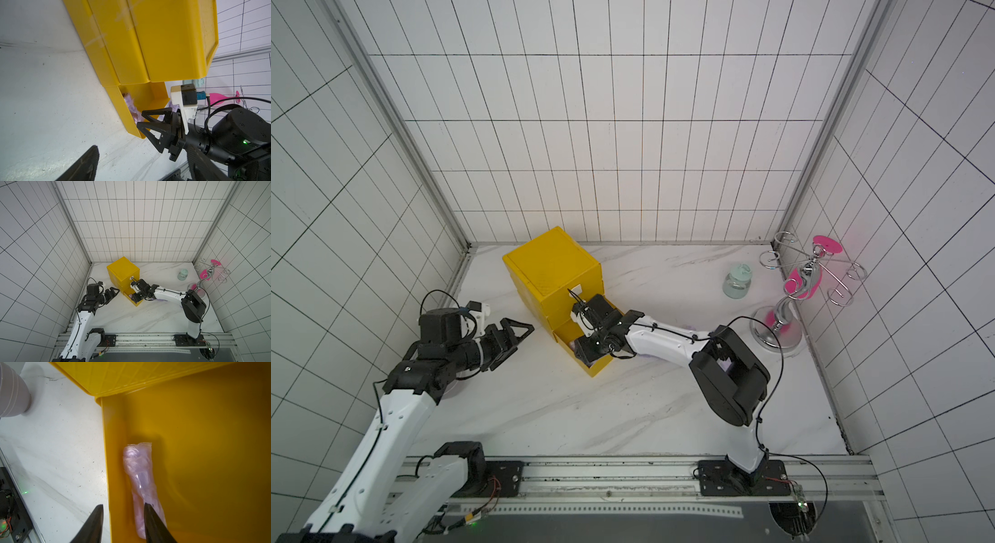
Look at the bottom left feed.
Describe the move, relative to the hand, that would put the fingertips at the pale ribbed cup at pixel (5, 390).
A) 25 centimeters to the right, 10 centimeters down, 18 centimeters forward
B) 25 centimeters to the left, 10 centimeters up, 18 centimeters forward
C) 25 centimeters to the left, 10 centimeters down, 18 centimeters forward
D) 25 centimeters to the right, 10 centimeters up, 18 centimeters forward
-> B) 25 centimeters to the left, 10 centimeters up, 18 centimeters forward
